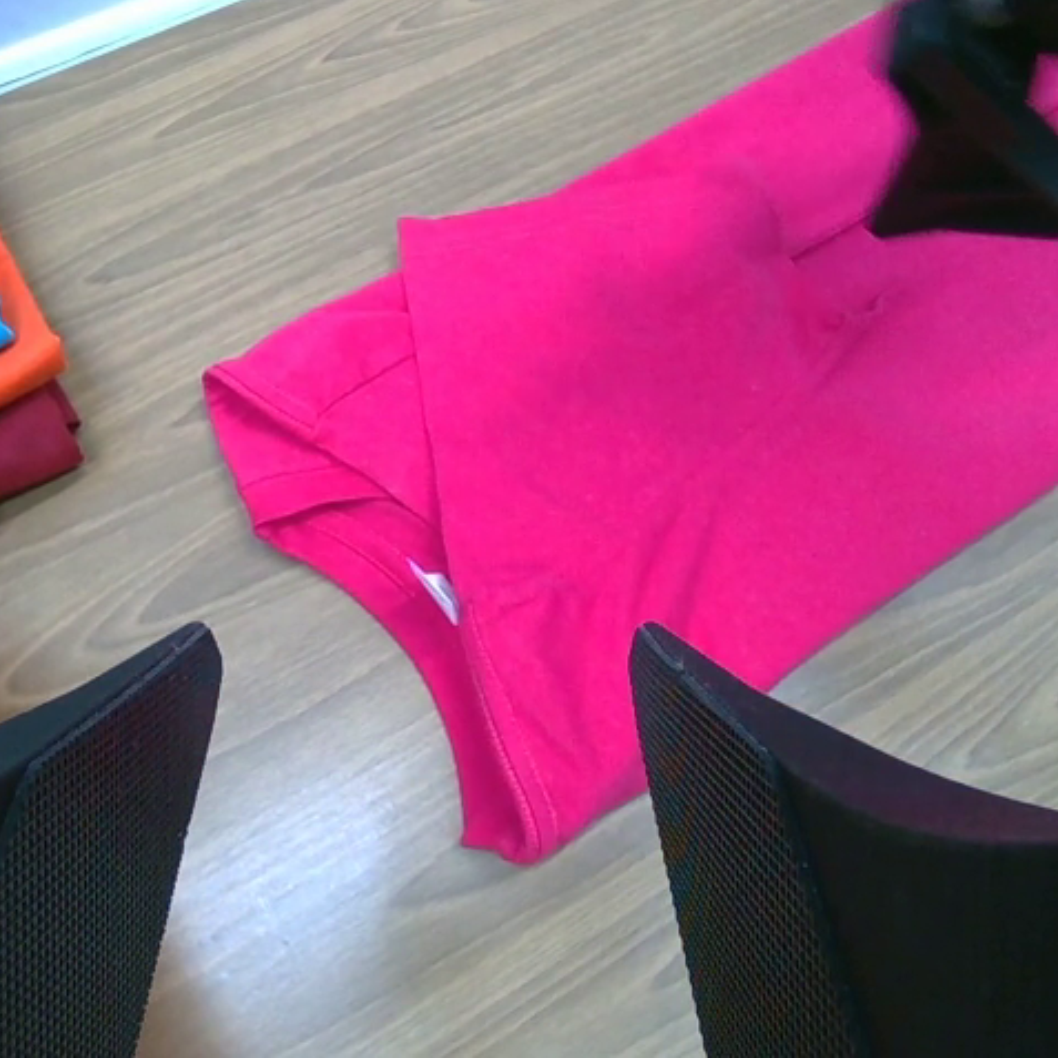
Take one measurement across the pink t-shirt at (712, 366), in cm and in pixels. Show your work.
Physical size ≈ 23.7 cm
Opposite edges: (578, 183), (883, 600)
Size in pixels = sqrt((883 - 578)^2 + (600 - 183)^2) = 517 px
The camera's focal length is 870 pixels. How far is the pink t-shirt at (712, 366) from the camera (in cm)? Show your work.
Distance from the camera = focal length * physical size / size in pixels = 870 * 23.7 / 517 = 39.9 cm
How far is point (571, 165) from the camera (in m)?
0.432
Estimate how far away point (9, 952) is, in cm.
8.2
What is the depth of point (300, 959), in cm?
30.6
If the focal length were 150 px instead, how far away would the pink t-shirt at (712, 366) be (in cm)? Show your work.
Distance from the camera = focal length * physical size / size in pixels = 150 * 23.7 / 517 = 6.9 cm
